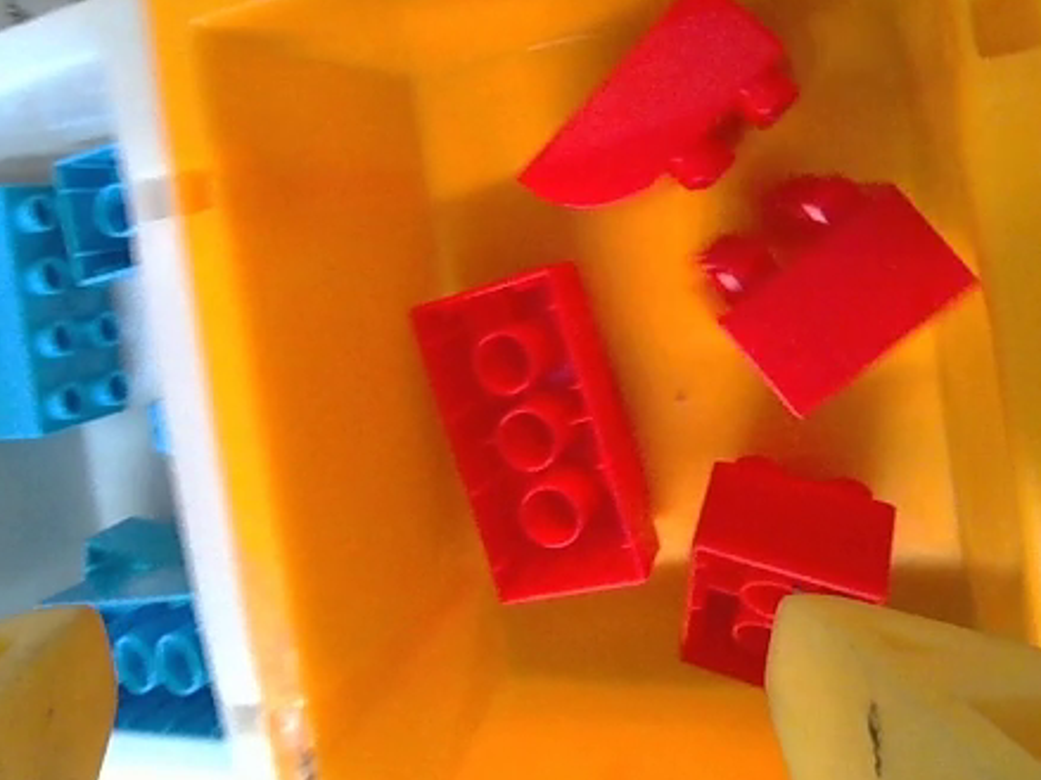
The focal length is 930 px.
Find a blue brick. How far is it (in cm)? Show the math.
Location: (46, 333)
Edges: (20, 185), (60, 428)
Apparent size = sqrt((60 - 20)^2 + (428 - 185)^2) = 246 px
Actual size: about 6.2 cm
Distance = focal length * actual size / apparent size = 930 * 6.2 / 246 = 23.4 cm
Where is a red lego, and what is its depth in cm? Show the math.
Location: (534, 420)
Edges: (491, 285), (589, 589)
Apparent size = sqrt((589 - 491)^2 + (589 - 285)^2) = 319 px
Actual size: about 6.4 cm
Distance = focal length * actual size / apparent size = 930 * 6.4 / 319 = 18.7 cm
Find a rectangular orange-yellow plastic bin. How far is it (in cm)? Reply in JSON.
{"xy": [366, 72], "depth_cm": 18.7}
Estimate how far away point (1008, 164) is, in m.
0.102
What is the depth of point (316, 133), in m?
0.169
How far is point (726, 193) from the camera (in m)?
0.185
